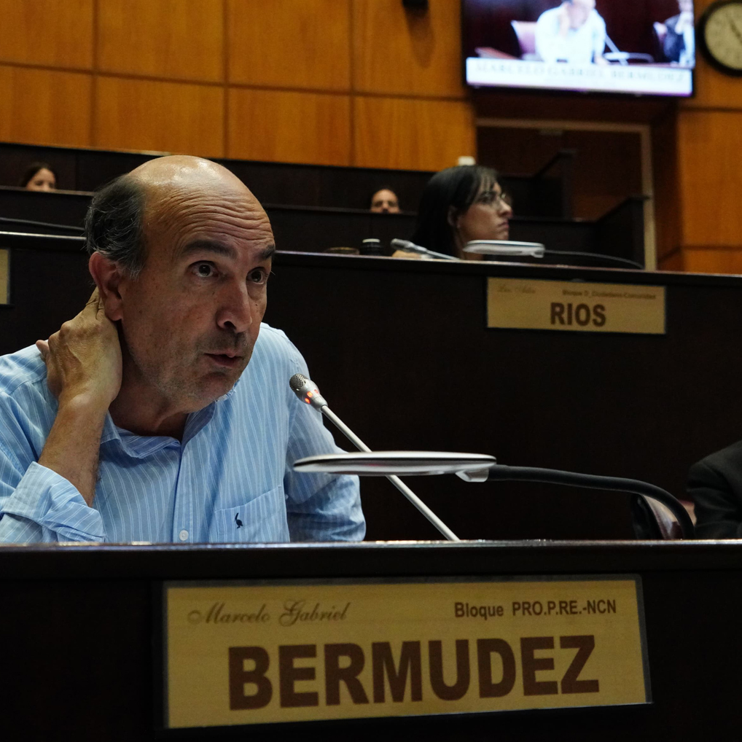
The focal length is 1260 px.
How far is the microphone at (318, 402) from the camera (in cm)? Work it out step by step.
Edges: (293, 376), (458, 541)
True size across the view: about 27.4 cm
Apparent size = sqrt((458 - 293)^2 + (541 - 376)^2) = 233 px
Distance = focal length * true size / apparent size = 1260 * 27.4 / 233 = 148.2 cm
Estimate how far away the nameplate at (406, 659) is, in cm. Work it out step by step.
Edges: (164, 656), (645, 644)
True size across the view: about 31.6 cm
Apparent size = sqrt((645 - 164)^2 + (656 - 644)^2) = 481 px
Distance = focal length * true size / apparent size = 1260 * 31.6 / 481 = 82.8 cm
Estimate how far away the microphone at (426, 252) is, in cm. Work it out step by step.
Edges: (390, 245), (458, 258)
True size across the view: about 15.9 cm
Apparent size = sqrt((458 - 390)^2 + (258 - 245)^2) = 69 px
Distance = focal length * true size / apparent size = 1260 * 15.9 / 69 = 290.3 cm
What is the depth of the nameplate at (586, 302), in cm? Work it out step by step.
Edges: (487, 302), (665, 309)
True size across the view: about 36.0 cm
Apparent size = sqrt((665 - 487)^2 + (309 - 302)^2) = 178 px
Distance = focal length * true size / apparent size = 1260 * 36.0 / 178 = 254.8 cm
